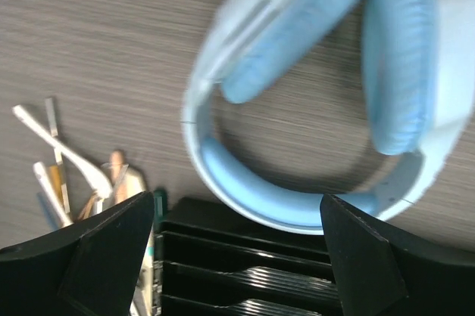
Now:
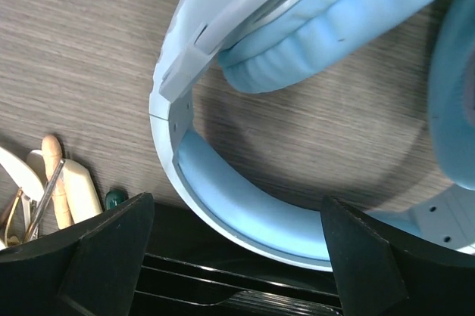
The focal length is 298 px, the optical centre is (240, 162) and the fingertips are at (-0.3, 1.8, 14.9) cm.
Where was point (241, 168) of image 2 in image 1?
[249, 165]
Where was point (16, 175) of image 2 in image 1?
[93, 180]
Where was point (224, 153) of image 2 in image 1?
[235, 154]
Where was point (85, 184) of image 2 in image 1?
[139, 185]
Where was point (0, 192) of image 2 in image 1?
[81, 196]
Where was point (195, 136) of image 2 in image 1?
[213, 141]
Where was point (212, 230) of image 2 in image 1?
[234, 211]
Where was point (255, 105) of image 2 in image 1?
[252, 119]
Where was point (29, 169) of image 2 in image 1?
[102, 174]
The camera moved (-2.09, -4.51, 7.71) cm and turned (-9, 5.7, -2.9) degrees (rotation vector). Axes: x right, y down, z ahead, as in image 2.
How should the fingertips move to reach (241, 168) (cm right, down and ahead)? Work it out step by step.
In image 1: (249, 165)
Lens distortion: small
With the camera's turn undone = (249, 165) rotated by (9, -5.7, 2.9) degrees = (220, 118)
Shift in y = 118 - 168 = -50 px
Pixels from centre = 118 - 162 = -44 px
Depth = (focal length × move down - pixels from centre × move ahead) / shift = (298 × (-4.51) - (-44) × 7.71) / (-50) = (-1343.98 - (-339.24)) / (-50) = -1004.74 / (-50) = 20.1 cm
Right of the camera = (x - centre x) × depth / focal length = (241 - 240) × 20.1 / 298 = 0.1 cm
Down from the camera = (y - centre y) × depth / focal length = (168 - 162) × 20.1 / 298 = 0.4 cm
Offset = (right, down, depth) - fingertips = (0.1, 0.4, 20.1) - (-0.3, 1.8, 14.9) = (0.4, -1.4, 5.2) cm
Between the fingers? no
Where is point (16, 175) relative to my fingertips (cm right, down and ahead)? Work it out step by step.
In image 1: (93, 180)
Lens distortion: small
With the camera's turn undone = (93, 180) rotated by (9, -5.7, 2.9) degrees = (54, 124)
Shift in y = 124 - 175 = -51 px
Pixels from centre = 124 - 162 = -38 px
Depth = (focal length × move down - pixels from centre × move ahead) / shift = (298 × (-4.51) - (-38) × 7.71) / (-51) = (-1343.98 - (-292.98)) / (-51) = -1051 / (-51) = 20.6 cm
Right of the camera ≈ -15.7 cm
Down from the camera ≈ 0.9 cm
Offset = (right, down, depth) - fingertips = (-15.7, 0.9, 20.6) - (-0.3, 1.8, 14.9) = (-15.4, -0.9, 5.7) cm
Between the fingers? no
